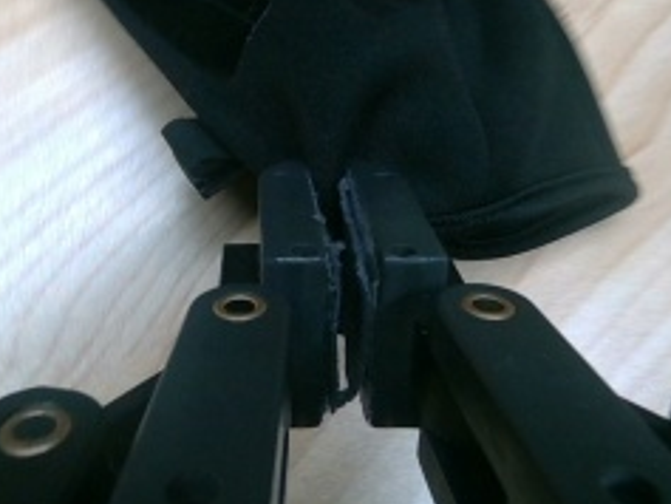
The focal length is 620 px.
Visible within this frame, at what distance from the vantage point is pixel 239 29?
0.12 meters

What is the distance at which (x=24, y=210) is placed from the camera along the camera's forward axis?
120 mm

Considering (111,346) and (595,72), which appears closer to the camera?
(111,346)

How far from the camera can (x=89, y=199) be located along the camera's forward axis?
4.85 inches

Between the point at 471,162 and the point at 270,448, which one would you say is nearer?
the point at 270,448

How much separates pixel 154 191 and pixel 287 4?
0.153 feet

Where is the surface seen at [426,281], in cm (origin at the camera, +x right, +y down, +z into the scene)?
(1.2, 0.4, 8.4)

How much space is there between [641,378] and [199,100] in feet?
0.35

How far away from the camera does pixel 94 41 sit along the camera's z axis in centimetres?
13.2

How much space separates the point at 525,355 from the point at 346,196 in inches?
1.73

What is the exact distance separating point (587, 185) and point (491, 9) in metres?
0.04

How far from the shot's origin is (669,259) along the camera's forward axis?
14.4 cm

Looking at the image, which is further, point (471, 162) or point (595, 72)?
point (595, 72)

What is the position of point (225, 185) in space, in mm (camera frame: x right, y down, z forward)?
(-21, -13, 117)

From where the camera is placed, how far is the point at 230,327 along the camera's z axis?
0.07 metres

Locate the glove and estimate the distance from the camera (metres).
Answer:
(389,41), 0.118 metres

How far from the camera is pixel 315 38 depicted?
0.12 meters

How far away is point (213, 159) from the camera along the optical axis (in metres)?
0.12
